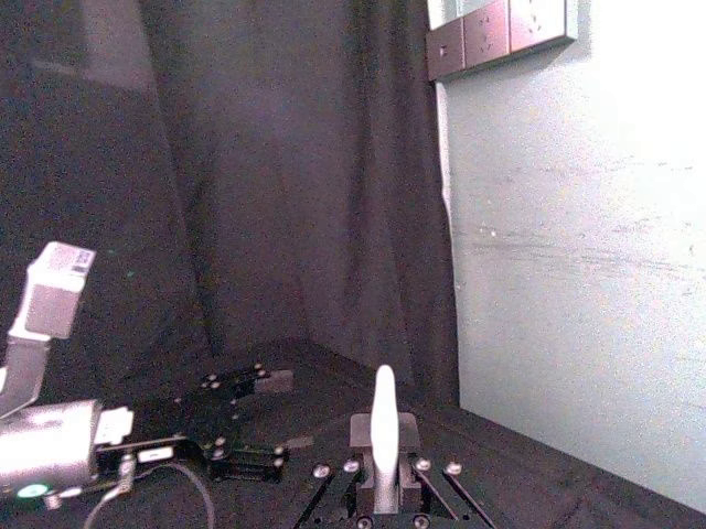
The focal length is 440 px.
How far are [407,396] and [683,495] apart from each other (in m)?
0.447

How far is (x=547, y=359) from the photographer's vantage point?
0.774 m

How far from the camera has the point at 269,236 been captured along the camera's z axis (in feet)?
2.668

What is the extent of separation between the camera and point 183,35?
68.7 cm

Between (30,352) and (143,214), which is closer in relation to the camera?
(30,352)

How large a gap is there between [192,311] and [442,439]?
487 mm

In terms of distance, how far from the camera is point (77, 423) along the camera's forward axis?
29.3 centimetres

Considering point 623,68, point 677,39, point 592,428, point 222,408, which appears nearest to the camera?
point 222,408

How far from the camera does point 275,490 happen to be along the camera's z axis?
428mm

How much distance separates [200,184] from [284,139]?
0.560 feet

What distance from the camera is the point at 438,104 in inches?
33.44

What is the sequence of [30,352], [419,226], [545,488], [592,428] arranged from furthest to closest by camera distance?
[419,226] > [592,428] > [545,488] > [30,352]

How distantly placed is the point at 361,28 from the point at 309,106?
0.571ft

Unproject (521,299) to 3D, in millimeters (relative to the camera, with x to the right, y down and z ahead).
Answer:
(310, 62, 796)

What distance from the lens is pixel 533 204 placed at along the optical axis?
0.747 m

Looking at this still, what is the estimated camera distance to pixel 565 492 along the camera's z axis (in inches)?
15.25

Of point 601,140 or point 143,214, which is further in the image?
point 143,214

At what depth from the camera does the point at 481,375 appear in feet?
2.950

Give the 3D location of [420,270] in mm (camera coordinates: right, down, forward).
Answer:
(139, 10, 884)

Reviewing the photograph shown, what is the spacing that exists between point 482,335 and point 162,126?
2.297 feet

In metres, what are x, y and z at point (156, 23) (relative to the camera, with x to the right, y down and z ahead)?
(-0.303, -0.374, 0.664)

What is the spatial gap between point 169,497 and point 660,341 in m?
0.672

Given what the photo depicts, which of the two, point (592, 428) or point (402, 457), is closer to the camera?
point (402, 457)
